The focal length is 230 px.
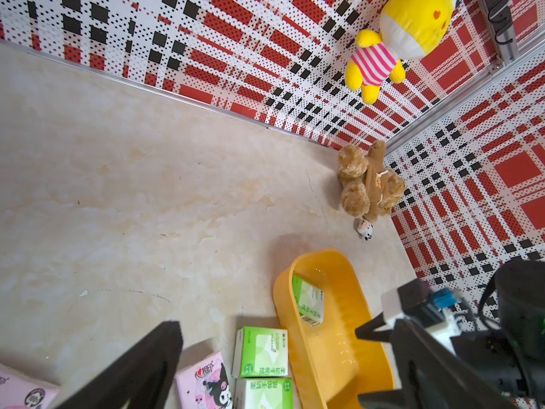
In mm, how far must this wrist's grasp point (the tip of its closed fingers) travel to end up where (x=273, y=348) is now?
270

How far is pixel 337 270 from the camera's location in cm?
45.0

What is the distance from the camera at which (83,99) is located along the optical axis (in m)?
0.354

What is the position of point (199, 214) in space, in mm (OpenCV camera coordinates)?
(-115, 15, 376)

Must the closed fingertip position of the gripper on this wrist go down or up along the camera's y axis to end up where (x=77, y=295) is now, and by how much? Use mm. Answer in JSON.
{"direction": "down", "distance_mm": 41}

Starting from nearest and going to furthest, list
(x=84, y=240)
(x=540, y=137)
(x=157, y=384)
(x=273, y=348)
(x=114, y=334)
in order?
(x=157, y=384) < (x=114, y=334) < (x=84, y=240) < (x=273, y=348) < (x=540, y=137)

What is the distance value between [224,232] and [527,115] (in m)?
0.816

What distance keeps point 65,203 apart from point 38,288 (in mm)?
91

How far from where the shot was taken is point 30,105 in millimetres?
312

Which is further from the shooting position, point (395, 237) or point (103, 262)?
point (395, 237)

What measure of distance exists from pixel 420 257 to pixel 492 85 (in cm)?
52.2

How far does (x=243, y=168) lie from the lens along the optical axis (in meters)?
0.476

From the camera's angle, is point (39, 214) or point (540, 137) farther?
point (540, 137)

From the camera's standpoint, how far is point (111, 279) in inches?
10.97

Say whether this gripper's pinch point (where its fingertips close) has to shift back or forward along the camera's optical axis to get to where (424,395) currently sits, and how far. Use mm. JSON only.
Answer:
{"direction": "back", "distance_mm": 19}

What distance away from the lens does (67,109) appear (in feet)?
1.099

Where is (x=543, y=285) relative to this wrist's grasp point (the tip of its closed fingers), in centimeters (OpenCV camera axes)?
(23.2, 1.7, 9.2)

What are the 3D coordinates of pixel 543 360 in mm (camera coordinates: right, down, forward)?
(239, 128, 188)

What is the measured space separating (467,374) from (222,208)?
374 mm

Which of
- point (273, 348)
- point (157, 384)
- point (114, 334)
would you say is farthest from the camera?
point (273, 348)

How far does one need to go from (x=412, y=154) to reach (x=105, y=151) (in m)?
0.869

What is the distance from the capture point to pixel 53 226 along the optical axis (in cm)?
27.1

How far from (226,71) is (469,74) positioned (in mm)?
678

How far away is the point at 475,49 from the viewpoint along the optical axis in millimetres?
542

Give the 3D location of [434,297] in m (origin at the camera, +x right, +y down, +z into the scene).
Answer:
(0.154, 0.083, 0.210)

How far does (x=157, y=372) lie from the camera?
0.086 m

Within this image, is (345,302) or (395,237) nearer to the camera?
(345,302)
